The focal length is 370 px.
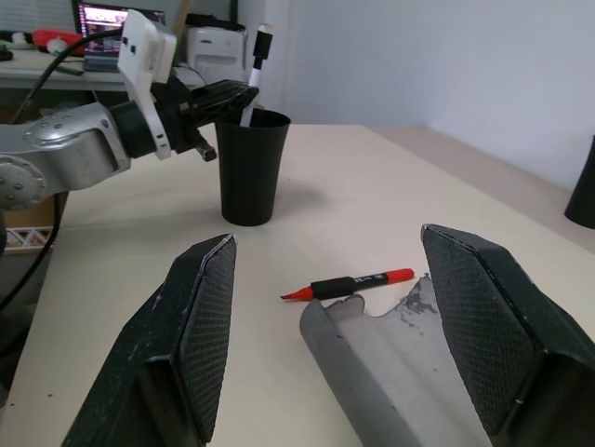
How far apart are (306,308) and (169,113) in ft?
0.65

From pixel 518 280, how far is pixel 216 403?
2.55 inches

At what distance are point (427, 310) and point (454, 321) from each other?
0.23 metres

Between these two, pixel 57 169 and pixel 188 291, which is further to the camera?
pixel 57 169

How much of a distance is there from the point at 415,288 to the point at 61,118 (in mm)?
327

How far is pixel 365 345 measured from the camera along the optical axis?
28.4 cm

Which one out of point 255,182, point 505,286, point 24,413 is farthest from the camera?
point 255,182

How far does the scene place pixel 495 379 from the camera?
68 mm

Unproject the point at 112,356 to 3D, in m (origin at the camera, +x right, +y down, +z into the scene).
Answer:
(-0.030, 0.022, 0.060)

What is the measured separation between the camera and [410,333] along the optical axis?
0.30 meters

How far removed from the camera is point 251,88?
352 millimetres

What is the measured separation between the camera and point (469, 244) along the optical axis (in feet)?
0.26

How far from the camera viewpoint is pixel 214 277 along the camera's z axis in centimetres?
7.9

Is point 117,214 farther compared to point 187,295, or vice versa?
point 117,214

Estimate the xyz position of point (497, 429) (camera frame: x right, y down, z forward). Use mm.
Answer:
(37, 38, 68)

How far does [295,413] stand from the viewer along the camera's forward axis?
229mm

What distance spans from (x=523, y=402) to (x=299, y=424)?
190mm

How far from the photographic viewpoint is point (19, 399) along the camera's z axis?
0.22 meters

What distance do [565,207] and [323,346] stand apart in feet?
1.79

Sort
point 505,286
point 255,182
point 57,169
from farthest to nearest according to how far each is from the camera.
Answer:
point 255,182
point 57,169
point 505,286

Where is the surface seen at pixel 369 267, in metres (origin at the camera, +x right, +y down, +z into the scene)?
(0.075, 0.046, 0.375)

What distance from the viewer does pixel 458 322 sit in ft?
0.27

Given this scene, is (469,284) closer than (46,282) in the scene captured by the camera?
Yes
